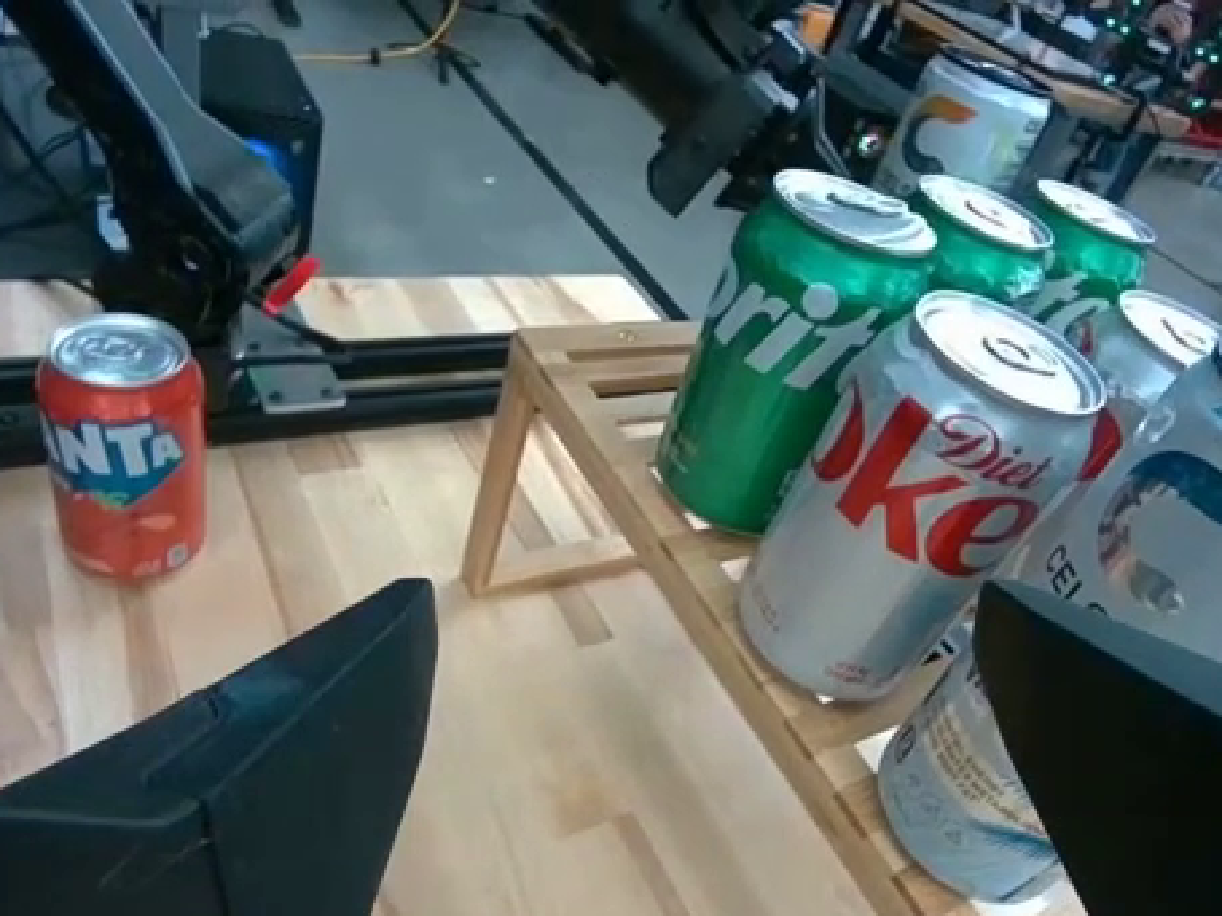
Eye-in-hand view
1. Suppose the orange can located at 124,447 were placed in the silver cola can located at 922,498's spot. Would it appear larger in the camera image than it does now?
Yes.
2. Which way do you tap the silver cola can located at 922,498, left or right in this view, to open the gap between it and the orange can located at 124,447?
Right.
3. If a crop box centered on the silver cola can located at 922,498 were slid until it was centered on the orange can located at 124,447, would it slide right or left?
Left.
